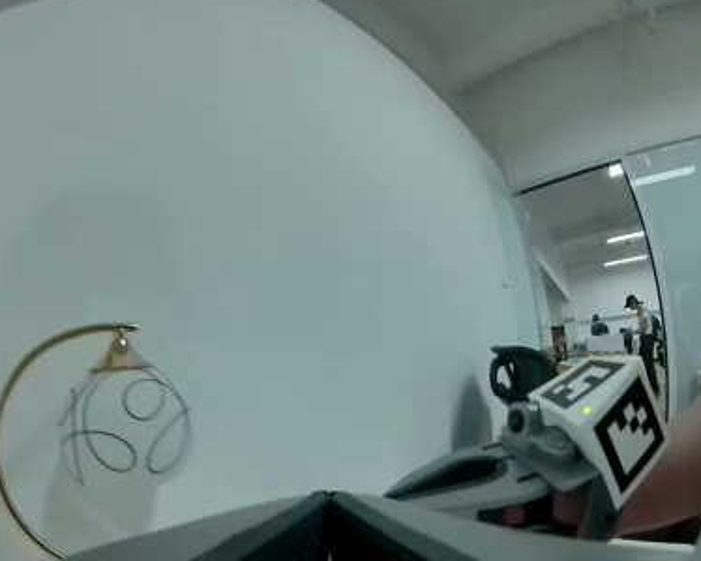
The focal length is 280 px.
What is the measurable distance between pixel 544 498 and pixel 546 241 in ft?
18.671

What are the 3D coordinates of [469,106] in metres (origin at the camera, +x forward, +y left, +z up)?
(2.569, -1.134, 1.706)

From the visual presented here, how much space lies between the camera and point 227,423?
345 millimetres

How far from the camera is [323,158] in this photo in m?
0.644

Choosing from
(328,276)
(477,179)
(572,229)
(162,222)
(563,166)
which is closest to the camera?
(162,222)

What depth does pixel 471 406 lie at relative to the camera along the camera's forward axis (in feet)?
2.881

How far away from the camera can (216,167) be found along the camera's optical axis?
0.450 meters

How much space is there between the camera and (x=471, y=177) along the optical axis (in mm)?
1434

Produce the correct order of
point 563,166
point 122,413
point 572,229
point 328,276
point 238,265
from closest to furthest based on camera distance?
point 122,413 → point 238,265 → point 328,276 → point 563,166 → point 572,229

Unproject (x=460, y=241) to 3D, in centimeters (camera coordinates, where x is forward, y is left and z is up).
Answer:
(109.3, -42.1, 16.1)

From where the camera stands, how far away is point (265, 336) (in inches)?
16.92

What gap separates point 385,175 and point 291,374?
61.8 cm

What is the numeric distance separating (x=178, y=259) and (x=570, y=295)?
7.457 metres

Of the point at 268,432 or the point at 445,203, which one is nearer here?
the point at 268,432

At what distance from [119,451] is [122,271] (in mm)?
233

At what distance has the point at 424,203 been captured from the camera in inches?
37.13

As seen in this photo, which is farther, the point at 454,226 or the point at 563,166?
the point at 563,166

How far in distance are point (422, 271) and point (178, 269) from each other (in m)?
0.642

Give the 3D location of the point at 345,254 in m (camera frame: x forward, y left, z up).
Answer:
(0.614, 0.010, 0.056)

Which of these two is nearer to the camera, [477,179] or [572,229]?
[477,179]

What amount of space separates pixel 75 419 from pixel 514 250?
2.032m

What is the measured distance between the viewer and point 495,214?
1.599 metres

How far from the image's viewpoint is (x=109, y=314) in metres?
0.283
